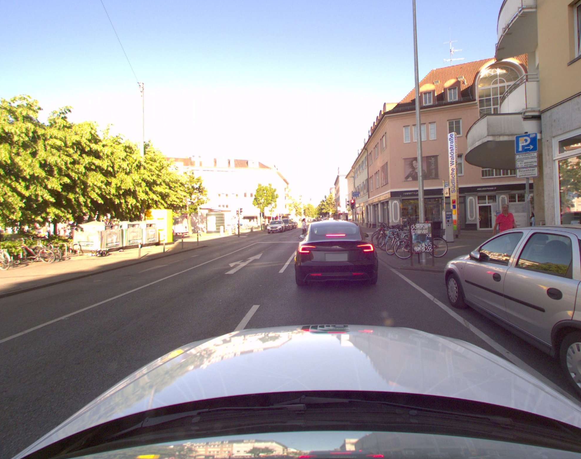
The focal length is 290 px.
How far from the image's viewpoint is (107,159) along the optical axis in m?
16.5

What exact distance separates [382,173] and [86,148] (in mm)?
24453

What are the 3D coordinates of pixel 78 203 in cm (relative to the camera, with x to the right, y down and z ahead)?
(-1060, -138, 1579)

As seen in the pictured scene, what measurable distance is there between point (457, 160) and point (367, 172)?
23.8 m

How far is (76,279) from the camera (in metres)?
9.86

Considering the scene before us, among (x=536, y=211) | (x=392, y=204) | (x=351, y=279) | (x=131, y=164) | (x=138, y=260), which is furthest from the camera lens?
(x=392, y=204)

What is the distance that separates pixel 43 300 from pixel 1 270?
673cm

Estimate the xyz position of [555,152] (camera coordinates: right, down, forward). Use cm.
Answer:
(755, -214, 727)

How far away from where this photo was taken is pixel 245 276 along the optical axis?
25.9 ft

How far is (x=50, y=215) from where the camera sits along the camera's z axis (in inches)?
556

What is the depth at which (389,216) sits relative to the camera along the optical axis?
2901 cm

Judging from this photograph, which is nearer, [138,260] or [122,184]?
[138,260]

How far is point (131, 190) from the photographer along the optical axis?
18.5 meters

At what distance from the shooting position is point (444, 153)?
78.6 feet

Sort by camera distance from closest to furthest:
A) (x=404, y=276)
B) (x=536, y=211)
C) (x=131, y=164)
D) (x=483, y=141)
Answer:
1. (x=404, y=276)
2. (x=483, y=141)
3. (x=536, y=211)
4. (x=131, y=164)

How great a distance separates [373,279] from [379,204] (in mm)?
26904

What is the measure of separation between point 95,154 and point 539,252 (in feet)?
61.7

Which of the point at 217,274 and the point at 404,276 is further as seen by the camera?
the point at 217,274

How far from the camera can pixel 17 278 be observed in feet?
32.2

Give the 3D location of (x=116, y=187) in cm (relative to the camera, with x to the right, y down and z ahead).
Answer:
(-966, -239, 1728)

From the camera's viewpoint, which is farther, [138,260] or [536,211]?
[138,260]

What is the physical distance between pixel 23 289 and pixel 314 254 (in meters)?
7.87

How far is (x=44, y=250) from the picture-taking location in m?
13.0
